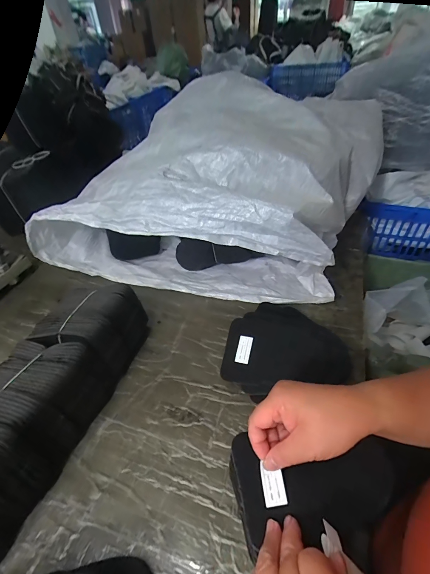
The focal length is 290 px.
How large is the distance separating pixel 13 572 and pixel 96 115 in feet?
3.336

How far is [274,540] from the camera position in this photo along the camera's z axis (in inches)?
9.78

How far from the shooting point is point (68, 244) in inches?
26.80

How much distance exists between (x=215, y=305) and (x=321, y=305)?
0.195 metres

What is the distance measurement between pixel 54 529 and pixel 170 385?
0.677 ft

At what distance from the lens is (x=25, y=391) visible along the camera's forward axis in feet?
1.150

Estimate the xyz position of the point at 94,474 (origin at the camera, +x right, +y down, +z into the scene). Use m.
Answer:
(-0.154, 0.239, 0.374)

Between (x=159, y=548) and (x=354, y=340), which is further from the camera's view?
(x=354, y=340)

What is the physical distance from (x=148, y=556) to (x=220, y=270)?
46.1 cm

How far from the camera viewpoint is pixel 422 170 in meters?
0.690

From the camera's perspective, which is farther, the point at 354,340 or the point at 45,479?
the point at 354,340

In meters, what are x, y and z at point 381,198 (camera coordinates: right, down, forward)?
(0.416, -0.221, 0.732)

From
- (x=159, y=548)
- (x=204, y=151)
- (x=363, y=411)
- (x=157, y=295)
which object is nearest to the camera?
(x=363, y=411)

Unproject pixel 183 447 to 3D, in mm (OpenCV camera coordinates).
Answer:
(-41, 212, 387)

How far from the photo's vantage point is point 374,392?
0.903 ft

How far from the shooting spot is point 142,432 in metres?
0.405

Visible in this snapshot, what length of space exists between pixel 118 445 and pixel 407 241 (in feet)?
2.746

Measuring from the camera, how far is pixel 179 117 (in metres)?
0.582

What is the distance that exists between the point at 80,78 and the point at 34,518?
2667mm

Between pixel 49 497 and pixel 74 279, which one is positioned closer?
pixel 49 497

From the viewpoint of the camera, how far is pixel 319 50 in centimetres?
162.4

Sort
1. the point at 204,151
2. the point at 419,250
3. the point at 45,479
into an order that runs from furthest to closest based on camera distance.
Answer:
the point at 419,250 > the point at 204,151 > the point at 45,479

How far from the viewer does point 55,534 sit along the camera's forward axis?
331 millimetres
